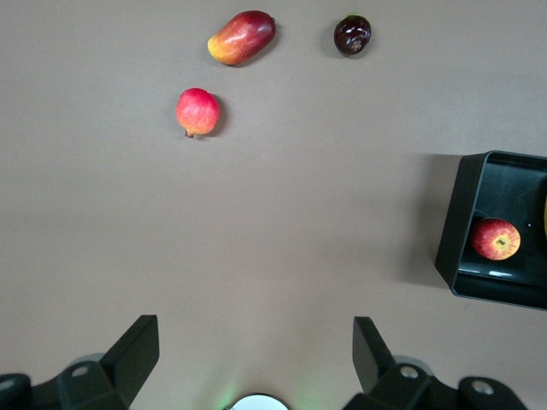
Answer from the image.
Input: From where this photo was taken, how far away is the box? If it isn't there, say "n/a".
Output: 556 mm or so.
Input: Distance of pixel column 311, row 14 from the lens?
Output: About 581 mm.
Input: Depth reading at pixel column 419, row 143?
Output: Close to 604 mm.
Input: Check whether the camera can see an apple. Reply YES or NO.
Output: YES
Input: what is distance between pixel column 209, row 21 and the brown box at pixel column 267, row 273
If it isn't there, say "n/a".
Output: n/a
